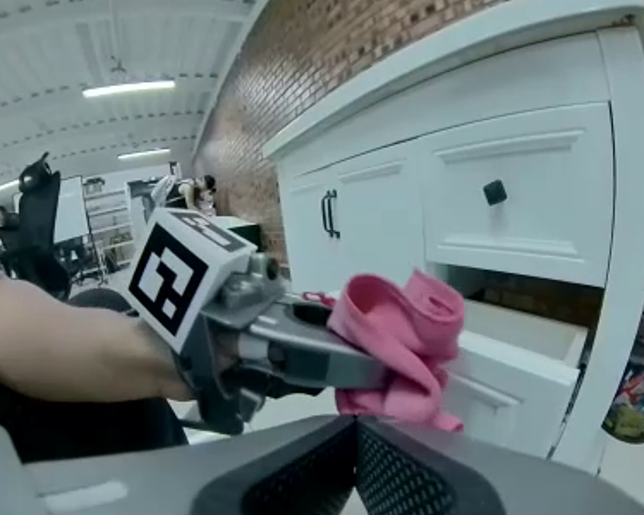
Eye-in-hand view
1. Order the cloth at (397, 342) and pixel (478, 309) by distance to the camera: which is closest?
the cloth at (397, 342)
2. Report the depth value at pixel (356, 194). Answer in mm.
600 millimeters
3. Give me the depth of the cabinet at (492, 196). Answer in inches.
12.4 inches
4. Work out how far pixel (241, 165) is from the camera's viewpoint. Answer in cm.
303.5 centimeters
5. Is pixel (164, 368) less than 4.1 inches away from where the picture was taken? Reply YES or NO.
NO
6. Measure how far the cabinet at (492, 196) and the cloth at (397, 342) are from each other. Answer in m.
0.295 meters
